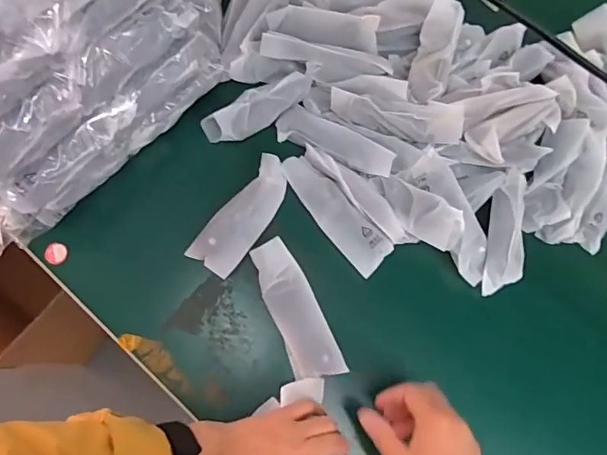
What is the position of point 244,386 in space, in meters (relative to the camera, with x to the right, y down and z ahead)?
(-0.065, 0.174, 0.510)

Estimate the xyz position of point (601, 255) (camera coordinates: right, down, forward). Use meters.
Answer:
(0.341, 0.032, 0.558)

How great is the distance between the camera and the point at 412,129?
21.19 inches

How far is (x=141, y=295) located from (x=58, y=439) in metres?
0.36

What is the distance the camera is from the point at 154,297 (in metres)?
0.69

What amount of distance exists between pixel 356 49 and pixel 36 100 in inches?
14.00

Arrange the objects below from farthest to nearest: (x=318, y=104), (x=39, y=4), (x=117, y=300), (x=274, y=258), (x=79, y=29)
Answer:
1. (x=117, y=300)
2. (x=318, y=104)
3. (x=274, y=258)
4. (x=79, y=29)
5. (x=39, y=4)

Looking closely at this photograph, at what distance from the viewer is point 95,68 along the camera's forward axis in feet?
1.35

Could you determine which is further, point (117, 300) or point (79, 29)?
point (117, 300)

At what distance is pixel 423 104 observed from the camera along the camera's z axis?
542 mm

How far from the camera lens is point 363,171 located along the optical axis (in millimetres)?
543

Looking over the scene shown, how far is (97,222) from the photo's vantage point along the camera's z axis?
583mm

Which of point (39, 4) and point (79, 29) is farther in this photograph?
point (79, 29)

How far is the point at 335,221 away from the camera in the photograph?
53.8 cm

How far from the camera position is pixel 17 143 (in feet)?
1.29

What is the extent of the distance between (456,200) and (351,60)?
20.5 centimetres

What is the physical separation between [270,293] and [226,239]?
78mm

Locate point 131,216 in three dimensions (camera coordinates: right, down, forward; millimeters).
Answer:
(-228, -15, 613)

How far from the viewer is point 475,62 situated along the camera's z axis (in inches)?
23.41

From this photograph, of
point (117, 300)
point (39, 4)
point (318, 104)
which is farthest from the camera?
point (117, 300)

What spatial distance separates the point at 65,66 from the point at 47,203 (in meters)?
0.16

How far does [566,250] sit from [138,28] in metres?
0.52

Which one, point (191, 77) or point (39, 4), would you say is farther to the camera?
point (191, 77)
